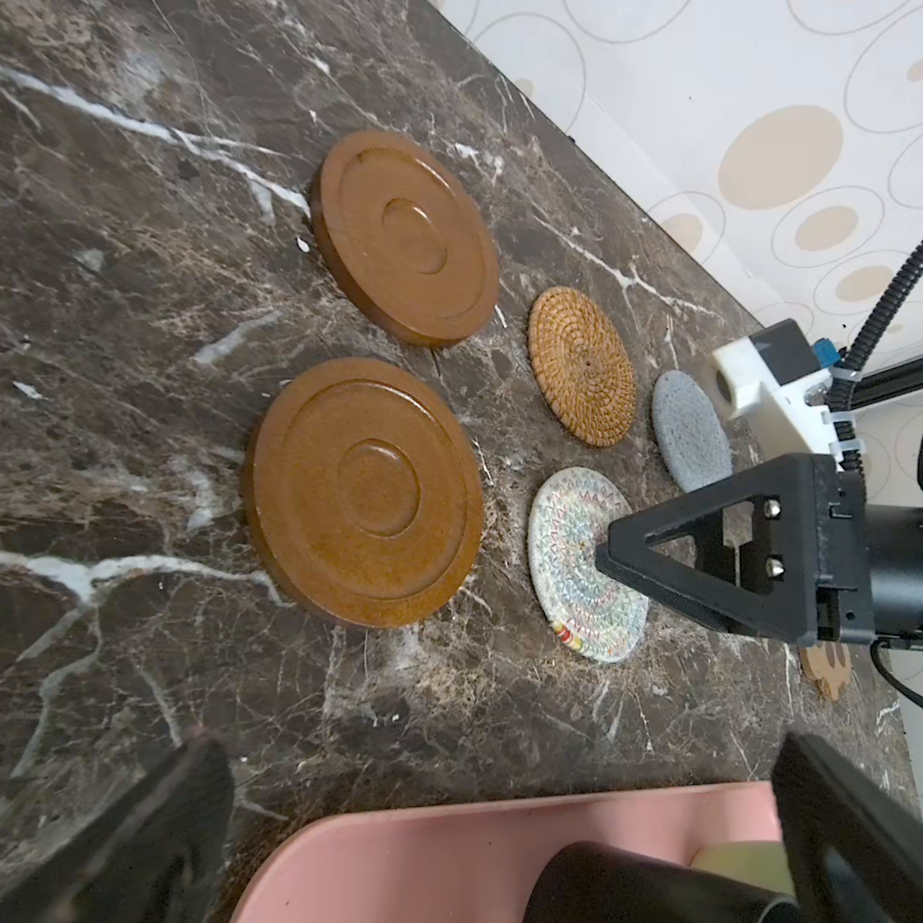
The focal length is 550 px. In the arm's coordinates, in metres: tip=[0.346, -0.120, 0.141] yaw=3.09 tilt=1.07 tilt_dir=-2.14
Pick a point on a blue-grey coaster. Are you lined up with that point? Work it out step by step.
Blue-grey coaster: at (689, 431)
Spot straight below the gripper: (231, 740)
Gap right in the picture ≈ 0.313 m
Gap up in the picture ≈ 0.198 m
Picture right, in the arm's axes = (cos(yaw), sin(yaw)) = (cos(3.09), sin(3.09)) = (-0.999, 0.052)
Picture up, in the arm's axes = (-sin(yaw), cos(yaw)) = (-0.052, -0.999)
Move = gap right × picture right + gap up × picture up = 0.313 × (-0.999, 0.052) + 0.198 × (-0.052, -0.999) = (-0.323, -0.182) m
Goal = tip + move = (0.346, -0.120) + (-0.323, -0.182) = (0.023, -0.302) m
Distance to move = √((-0.323)² + (-0.182)²) = 0.371 m
Lined up (within 0.02 m)? 0.371 ≥ 0.02, so no
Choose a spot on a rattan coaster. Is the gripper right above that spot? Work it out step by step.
Rattan coaster: at (574, 339)
Spot straight below the gripper: (231, 740)
Gap right in the picture ≈ 0.176 m
Gap up in the picture ≈ 0.220 m
Picture right, in the arm's axes = (cos(yaw), sin(yaw)) = (cos(3.09), sin(3.09)) = (-0.999, 0.052)
Picture up, in the arm's axes = (-sin(yaw), cos(yaw)) = (-0.052, -0.999)
Move = gap right × picture right + gap up × picture up = 0.176 × (-0.999, 0.052) + 0.220 × (-0.052, -0.999) = (-0.187, -0.211) m
Goal = tip + move = (0.346, -0.120) + (-0.187, -0.211) = (0.159, -0.331) m
Distance to move = √((-0.187)² + (-0.211)²) = 0.282 m
Lined up (within 0.02 m)? 0.282 ≥ 0.02, so no
